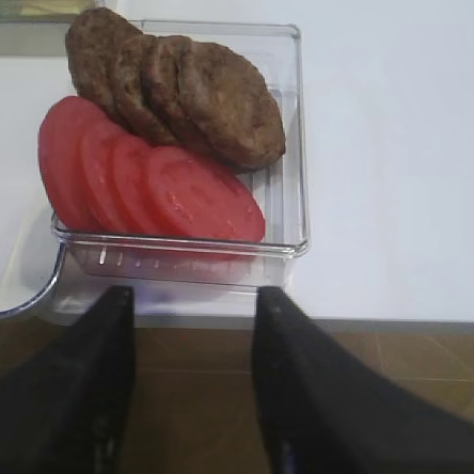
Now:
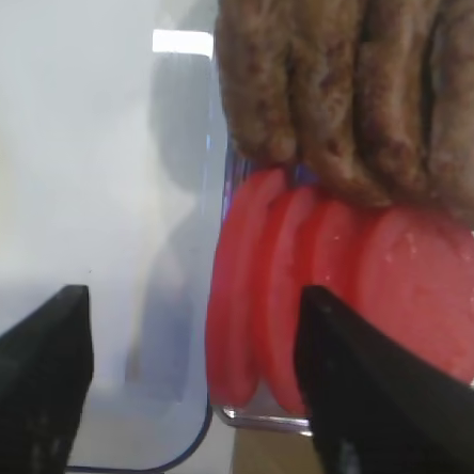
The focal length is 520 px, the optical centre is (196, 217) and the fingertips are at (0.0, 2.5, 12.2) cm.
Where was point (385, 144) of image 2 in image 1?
[153, 86]
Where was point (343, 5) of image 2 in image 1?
[132, 42]
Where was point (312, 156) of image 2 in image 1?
[119, 100]
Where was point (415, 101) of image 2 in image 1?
[170, 76]
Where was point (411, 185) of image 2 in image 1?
[175, 114]
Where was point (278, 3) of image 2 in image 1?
[96, 32]
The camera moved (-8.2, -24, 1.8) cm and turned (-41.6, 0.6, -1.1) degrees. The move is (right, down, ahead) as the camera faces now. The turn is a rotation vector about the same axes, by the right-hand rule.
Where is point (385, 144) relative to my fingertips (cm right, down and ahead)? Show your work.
In image 1: (153, 86)
Lens distortion: small
Corrected for the turn = (153, 86) rotated by (41.6, -0.6, 1.1) degrees = (124, -549)
Parallax in y = -549 - 144 = -693 px
Pixels from centre = -549 - 217 = -766 px
Depth = (focal length × move down - pixels from centre × move ahead) / parallax = (520 × (-24) - (-766) × 1.8) / (-693) = (-12480 - (-1378.8)) / (-693) = -11101.2 / (-693) = 16.0 cm
Right of the camera = (x - centre x) × depth / focal length = (385 - 196) × 16.0 / 520 = 5.8 cm
Down from the camera = (y - centre y) × depth / focal length = (144 - 217) × 16.0 / 520 = -2.2 cm
From the fingertips = (right, down, depth) - fingertips = (5.8, -2.2, 16.0) - (0.0, 2.5, 12.2) = (5.8, -4.7, 3.8) cm
Would the fingertips close on that exact spot? no
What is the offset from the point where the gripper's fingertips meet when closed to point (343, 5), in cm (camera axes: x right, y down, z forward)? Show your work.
In image 1: (132, 42)
Lens distortion: small
Corrected for the turn = (132, 42) rotated by (41.6, -0.6, 1.1) degrees = (78, -696)
Parallax in y = -696 - 5 = -701 px
Pixels from centre = -696 - 217 = -913 px
Depth = (focal length × move down - pixels from centre × move ahead) / parallax = (520 × (-24) - (-913) × 1.8) / (-701) = (-12480 - (-1643.4)) / (-701) = -10836.6 / (-701) = 15.5 cm
Right of the camera = (x - centre x) × depth / focal length = (343 - 196) × 15.5 / 520 = 4.4 cm
Down from the camera = (y - centre y) × depth / focal length = (5 - 217) × 15.5 / 520 = -6.3 cm
From the fingertips = (right, down, depth) - fingertips = (4.4, -6.3, 15.5) - (0.0, 2.5, 12.2) = (4.4, -8.8, 3.3) cm
Would the fingertips close on that exact spot? no
